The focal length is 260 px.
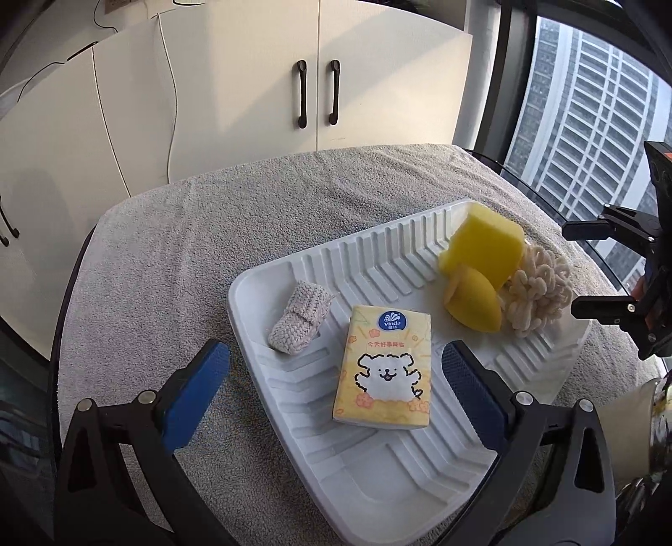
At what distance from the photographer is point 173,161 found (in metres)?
0.365

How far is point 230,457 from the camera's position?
11.6cm

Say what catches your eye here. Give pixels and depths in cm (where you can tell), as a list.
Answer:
- window [588, 126]
- white ribbed tray [378, 475]: 11.3 cm
- cream noodle-like scrubber [540, 290]: 15.5 cm
- grey towel [177, 261]: 21.7 cm
- yellow tissue pack [385, 368]: 13.5 cm
- yellow mango-shaped toy [475, 305]: 16.3 cm

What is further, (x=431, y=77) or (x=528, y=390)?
(x=431, y=77)

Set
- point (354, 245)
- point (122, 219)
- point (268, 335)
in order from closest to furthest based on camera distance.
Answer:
point (268, 335) → point (354, 245) → point (122, 219)

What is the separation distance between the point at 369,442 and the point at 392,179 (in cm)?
31.2

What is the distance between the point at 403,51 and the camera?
365mm

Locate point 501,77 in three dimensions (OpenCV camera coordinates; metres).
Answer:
(0.408, -0.464, 0.398)

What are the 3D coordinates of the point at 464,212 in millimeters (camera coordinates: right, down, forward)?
(145, -62, 258)

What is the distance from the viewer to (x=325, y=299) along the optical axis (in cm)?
17.2

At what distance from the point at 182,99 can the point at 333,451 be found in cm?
48.2

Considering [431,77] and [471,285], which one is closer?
[471,285]

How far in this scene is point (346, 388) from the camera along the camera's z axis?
0.421ft

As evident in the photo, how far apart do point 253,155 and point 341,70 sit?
0.228 metres

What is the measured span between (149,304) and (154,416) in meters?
0.168

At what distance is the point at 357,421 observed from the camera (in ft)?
0.386

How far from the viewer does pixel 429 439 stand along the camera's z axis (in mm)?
128

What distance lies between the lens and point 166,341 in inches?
6.46
